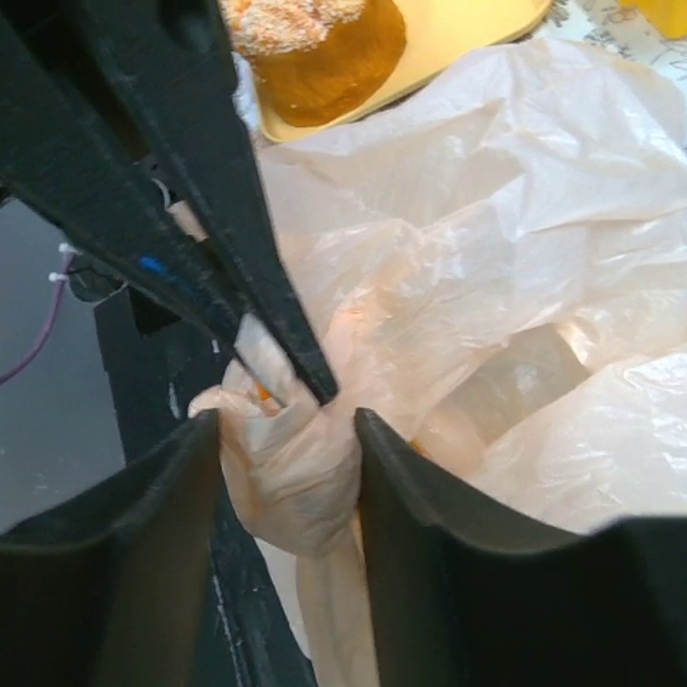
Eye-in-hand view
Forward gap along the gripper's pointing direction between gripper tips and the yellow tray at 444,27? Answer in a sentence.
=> To be level with the yellow tray at 444,27, the gripper must still advance 0.350 m.
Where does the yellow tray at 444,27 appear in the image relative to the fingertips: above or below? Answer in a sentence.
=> In the image, the yellow tray at 444,27 is above the fingertips.
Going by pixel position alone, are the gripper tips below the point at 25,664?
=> No.
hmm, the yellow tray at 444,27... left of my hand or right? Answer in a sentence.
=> For alignment with the yellow tray at 444,27, the direction of travel is right.
